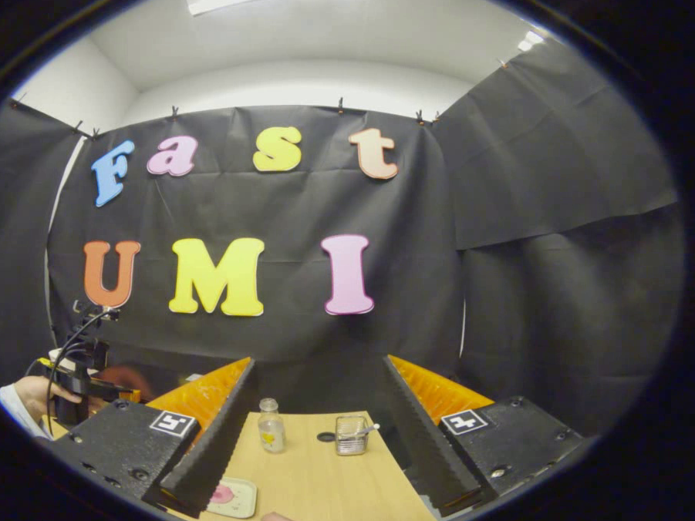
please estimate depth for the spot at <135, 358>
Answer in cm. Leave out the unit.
58.7
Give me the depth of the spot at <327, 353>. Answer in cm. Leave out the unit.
77.1
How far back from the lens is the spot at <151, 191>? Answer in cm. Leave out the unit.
72.0
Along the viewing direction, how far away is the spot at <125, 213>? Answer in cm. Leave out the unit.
65.8
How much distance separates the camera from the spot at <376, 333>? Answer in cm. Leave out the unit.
81.1
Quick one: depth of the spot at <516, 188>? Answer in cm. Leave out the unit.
58.3
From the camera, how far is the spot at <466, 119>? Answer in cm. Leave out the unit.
75.7
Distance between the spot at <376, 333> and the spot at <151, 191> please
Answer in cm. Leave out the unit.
107.2
